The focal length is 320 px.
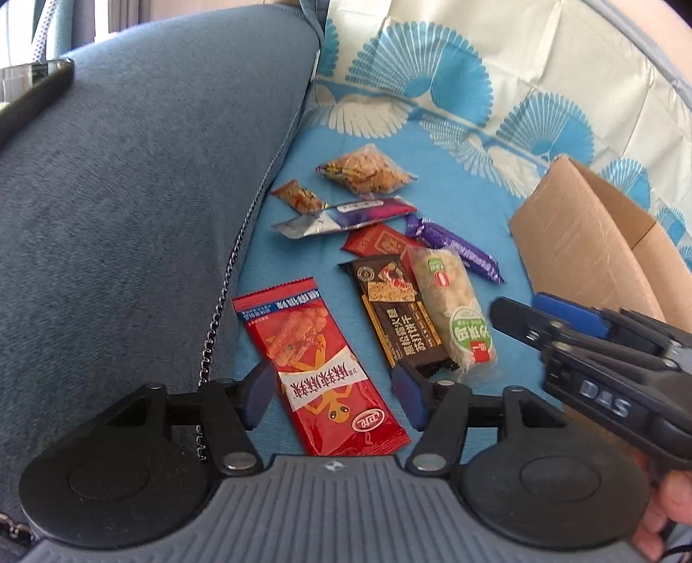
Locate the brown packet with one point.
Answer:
[398, 312]

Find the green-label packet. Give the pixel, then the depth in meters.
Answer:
(454, 303), 0.235 meters

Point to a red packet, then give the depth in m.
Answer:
(318, 366), 0.203 m

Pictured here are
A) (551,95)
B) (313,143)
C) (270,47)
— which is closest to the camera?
(270,47)

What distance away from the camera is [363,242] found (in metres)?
0.286

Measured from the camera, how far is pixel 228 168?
0.516ft

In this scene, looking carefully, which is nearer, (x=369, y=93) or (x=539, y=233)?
(x=539, y=233)

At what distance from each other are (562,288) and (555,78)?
46.6 cm

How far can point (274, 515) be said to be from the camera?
0.046 meters

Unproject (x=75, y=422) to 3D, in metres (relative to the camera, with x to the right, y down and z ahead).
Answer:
(-0.069, 0.035, 0.059)

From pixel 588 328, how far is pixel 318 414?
0.568 feet

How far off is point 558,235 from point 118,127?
377 millimetres

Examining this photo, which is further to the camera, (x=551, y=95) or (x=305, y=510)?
(x=551, y=95)

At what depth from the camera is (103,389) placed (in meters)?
0.073

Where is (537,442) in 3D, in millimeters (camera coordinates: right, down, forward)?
(49, 37, 60)

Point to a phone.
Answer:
(34, 93)

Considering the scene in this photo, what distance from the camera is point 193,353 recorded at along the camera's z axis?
143 mm

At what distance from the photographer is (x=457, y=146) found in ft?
1.594

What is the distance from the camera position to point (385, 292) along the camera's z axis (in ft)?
0.791

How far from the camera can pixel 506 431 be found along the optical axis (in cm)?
6.8

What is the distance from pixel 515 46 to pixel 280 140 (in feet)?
1.587
